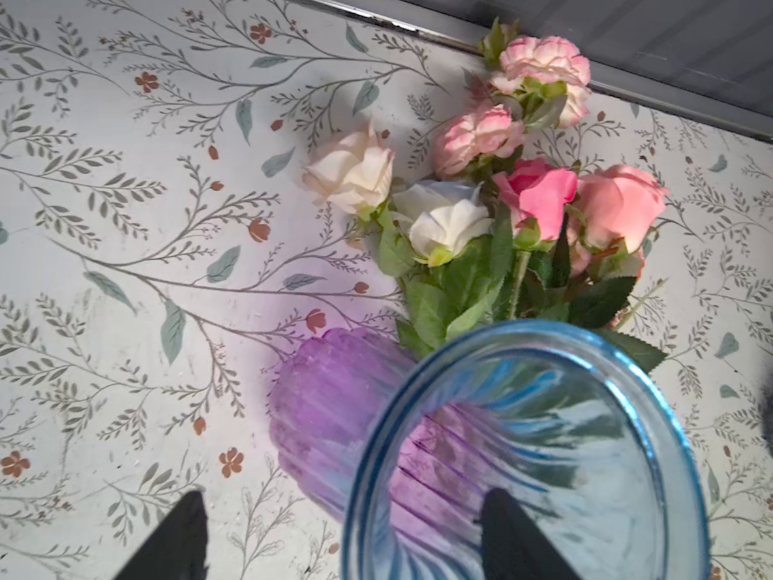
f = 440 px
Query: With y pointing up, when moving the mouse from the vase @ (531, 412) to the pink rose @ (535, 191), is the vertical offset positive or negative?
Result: Positive
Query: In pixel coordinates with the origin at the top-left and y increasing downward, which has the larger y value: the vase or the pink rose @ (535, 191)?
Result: The vase
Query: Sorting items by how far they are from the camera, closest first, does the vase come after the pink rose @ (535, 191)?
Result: No
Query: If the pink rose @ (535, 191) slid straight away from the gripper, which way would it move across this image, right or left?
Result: Right
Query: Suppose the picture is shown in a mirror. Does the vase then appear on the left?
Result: Yes
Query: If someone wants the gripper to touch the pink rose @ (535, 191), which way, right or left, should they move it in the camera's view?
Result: Right
